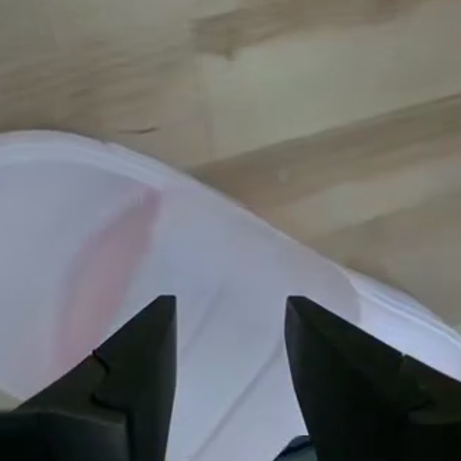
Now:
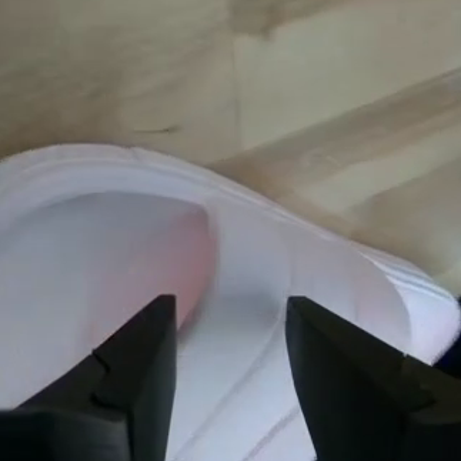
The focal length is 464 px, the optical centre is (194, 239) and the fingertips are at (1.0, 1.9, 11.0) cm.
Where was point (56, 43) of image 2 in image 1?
[46, 49]
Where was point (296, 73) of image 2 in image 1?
[263, 91]
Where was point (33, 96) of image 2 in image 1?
[25, 91]
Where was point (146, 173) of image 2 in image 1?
[114, 158]
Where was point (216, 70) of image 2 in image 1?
[184, 82]
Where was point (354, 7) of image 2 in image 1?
[317, 36]
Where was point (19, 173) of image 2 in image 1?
[4, 149]
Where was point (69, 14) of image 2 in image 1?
[58, 25]
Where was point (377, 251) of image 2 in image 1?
[368, 277]
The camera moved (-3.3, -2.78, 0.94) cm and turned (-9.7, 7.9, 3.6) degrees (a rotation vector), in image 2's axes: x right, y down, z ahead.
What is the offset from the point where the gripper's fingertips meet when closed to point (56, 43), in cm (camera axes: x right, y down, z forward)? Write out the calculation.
Same point in image 1: (46, 49)
Lens distortion: small
With the camera's turn undone = (46, 49) rotated by (9.7, -7.9, -3.6) degrees = (-63, -53)
Parallax in x = -63 - 56 = -119 px
Pixels from centre = -63 - 194 = -257 px
Depth = (focal length * move right - pixels from centre * move ahead) / parallax = (464 * (-3.3) - (-257) * 0.94) / (-119) = (-1531.2 - (-241.58)) / (-119) = -1289.62 / (-119) = 10.8 cm
Right of the camera = (x - centre x) * depth / focal length = (56 - 194) * 10.8 / 464 = -3.2 cm
Down from the camera = (y - centre y) * depth / focal length = (43 - 239) * 10.8 / 464 = -4.6 cm
From the fingertips = (right, down, depth) - fingertips = (-3.2, -4.6, 10.8) - (1.0, 1.9, 11.0) = (-4.2, -6.5, -0.2) cm
Is that point where the fingertips would close? no
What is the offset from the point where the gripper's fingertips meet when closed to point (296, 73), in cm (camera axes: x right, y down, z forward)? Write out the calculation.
Same point in image 1: (263, 91)
Lens distortion: small
With the camera's turn undone = (263, 91) rotated by (9.7, -7.9, -3.6) degrees = (189, -2)
Parallax in x = 189 - 296 = -107 px
Pixels from centre = 189 - 194 = -5 px
Depth = (focal length * move right - pixels from centre * move ahead) / parallax = (464 * (-3.3) - (-5) * 0.94) / (-107) = (-1531.2 - (-4.7)) / (-107) = -1526.5 / (-107) = 14.3 cm
Right of the camera = (x - centre x) * depth / focal length = (296 - 194) * 14.3 / 464 = 3.1 cm
Down from the camera = (y - centre y) * depth / focal length = (73 - 239) * 14.3 / 464 = -5.1 cm
From the fingertips = (right, down, depth) - fingertips = (3.1, -5.1, 14.3) - (1.0, 1.9, 11.0) = (2.1, -7.0, 3.3) cm
Is that point where the fingertips would close? no
